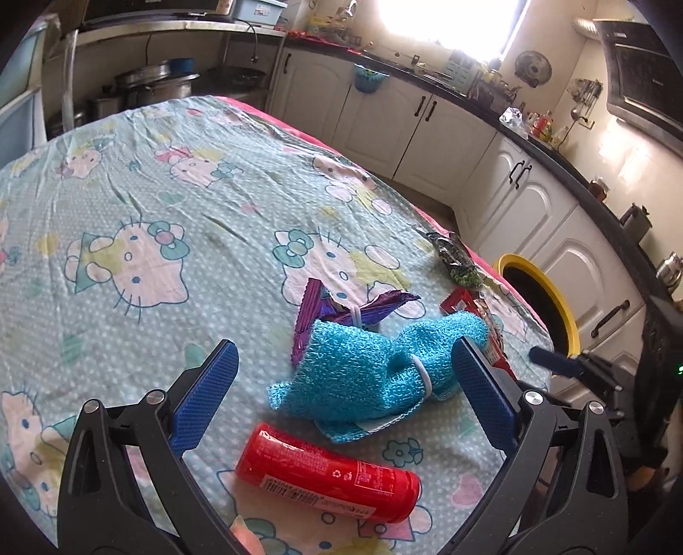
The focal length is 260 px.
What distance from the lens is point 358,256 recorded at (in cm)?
24.0

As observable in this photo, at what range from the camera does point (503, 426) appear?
0.060 m

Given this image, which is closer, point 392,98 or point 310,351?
point 310,351

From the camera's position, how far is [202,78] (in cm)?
93.5

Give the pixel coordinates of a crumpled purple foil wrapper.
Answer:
(337, 312)

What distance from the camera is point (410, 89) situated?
3.554ft

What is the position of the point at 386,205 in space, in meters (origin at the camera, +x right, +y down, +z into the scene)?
(0.057, -0.082, 0.319)

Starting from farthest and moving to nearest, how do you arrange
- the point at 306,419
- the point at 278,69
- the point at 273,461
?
the point at 278,69, the point at 306,419, the point at 273,461

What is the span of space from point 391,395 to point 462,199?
1.531 m

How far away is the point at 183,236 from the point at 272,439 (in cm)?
17.0

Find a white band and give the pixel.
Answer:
(424, 377)

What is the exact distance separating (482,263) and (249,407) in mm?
316

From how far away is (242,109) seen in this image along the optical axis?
415mm

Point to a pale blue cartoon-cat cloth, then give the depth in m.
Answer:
(150, 205), 0.195 m

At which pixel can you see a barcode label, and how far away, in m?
(318, 497), 0.087 m

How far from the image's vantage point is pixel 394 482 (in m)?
0.098

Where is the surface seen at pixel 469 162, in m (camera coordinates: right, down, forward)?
(0.734, -0.625, 1.281)

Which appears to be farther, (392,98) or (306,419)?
(392,98)

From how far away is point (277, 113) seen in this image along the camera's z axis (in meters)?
1.309

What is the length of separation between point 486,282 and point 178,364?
31.8cm

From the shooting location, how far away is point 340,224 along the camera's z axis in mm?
260
